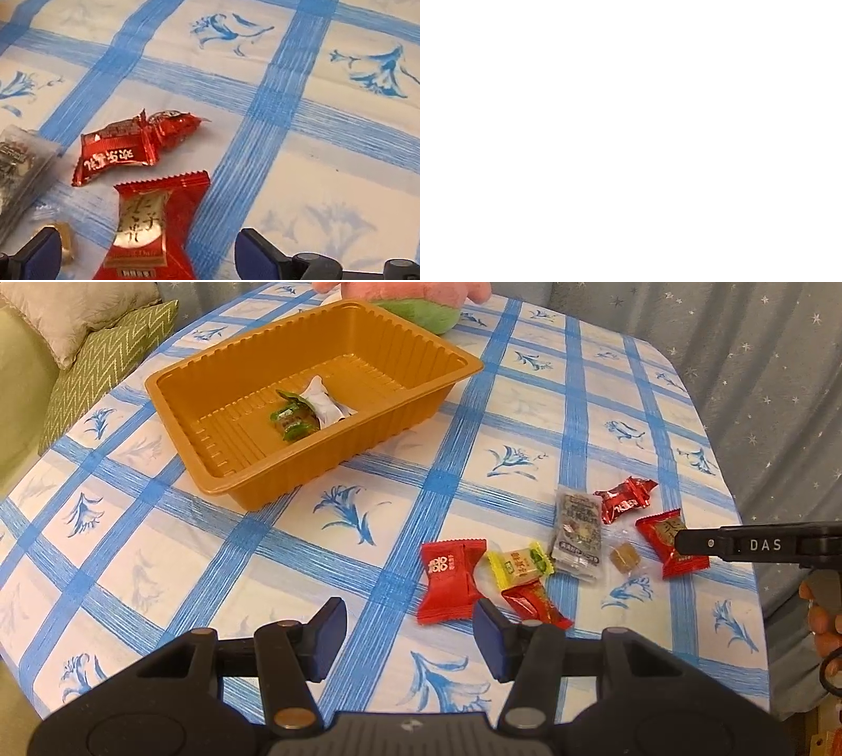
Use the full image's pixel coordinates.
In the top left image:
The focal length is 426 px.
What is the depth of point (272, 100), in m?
0.256
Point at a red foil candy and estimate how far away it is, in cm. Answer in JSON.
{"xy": [126, 148], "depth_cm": 23.7}
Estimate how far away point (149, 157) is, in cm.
23.4
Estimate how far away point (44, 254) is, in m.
0.112
